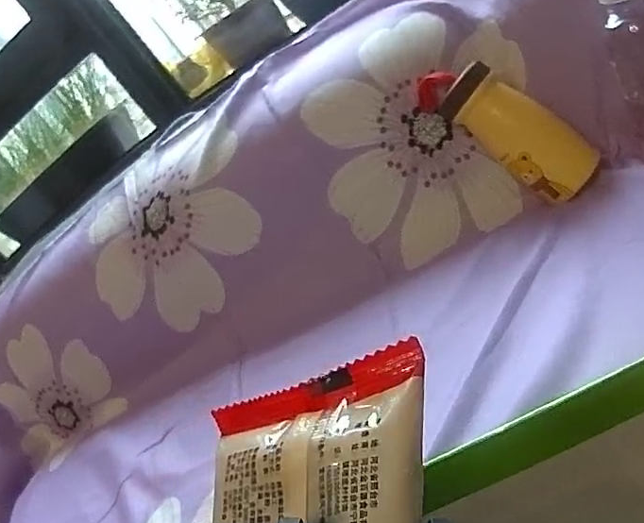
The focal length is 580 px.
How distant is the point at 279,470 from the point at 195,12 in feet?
4.181

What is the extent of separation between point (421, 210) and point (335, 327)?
0.455 ft

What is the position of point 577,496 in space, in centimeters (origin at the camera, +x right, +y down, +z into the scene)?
(13.4, 11.8, 26.5)

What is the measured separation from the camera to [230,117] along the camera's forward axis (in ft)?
2.014

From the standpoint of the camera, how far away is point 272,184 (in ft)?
1.901

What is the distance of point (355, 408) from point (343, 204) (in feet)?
1.474

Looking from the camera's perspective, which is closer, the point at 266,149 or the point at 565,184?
the point at 565,184

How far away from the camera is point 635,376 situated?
0.233 metres

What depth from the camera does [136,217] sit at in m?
0.634

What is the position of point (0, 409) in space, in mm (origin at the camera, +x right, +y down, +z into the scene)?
(-473, 190, 738)

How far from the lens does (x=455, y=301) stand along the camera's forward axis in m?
0.451

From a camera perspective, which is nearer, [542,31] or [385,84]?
[542,31]

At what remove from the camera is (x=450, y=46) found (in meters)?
0.522

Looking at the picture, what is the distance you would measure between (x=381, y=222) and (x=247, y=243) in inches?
5.45

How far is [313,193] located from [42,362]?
0.431m

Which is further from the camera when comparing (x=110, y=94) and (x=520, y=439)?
(x=110, y=94)

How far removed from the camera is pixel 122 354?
675 millimetres

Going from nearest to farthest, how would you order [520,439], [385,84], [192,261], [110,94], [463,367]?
[520,439]
[463,367]
[385,84]
[192,261]
[110,94]

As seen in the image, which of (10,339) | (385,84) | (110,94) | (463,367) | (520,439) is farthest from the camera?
(110,94)

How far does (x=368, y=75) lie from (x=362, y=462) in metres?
0.482

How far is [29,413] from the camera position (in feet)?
2.430

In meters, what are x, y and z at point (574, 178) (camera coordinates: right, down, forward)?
(0.210, -0.077, 0.460)

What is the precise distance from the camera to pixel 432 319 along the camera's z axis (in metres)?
0.453
